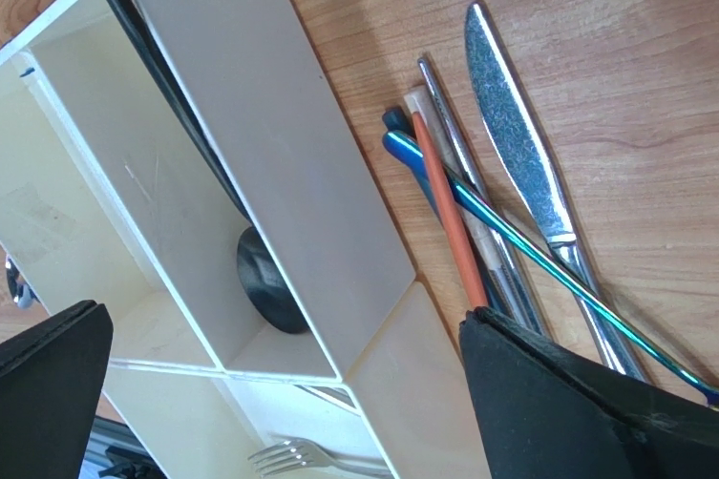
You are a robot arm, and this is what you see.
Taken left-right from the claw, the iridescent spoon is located 0.047 meters to the right.
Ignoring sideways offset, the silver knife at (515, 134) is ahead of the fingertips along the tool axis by 0.085 meters.
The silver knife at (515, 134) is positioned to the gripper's right.
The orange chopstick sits 0.113 meters from the gripper's fingertips.
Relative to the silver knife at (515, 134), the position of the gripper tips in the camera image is lower.
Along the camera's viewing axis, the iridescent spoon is 0.237 meters out.
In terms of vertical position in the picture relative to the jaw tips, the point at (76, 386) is further down.
